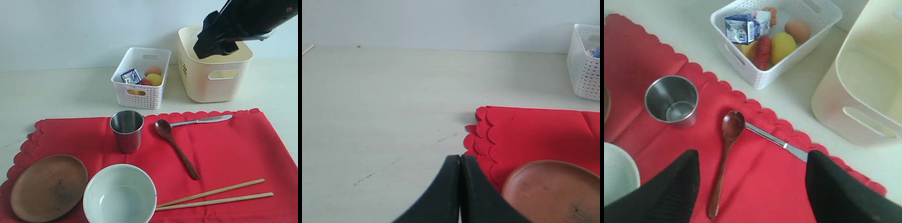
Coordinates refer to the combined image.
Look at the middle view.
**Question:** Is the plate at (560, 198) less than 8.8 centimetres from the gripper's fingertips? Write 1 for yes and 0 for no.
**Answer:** 0

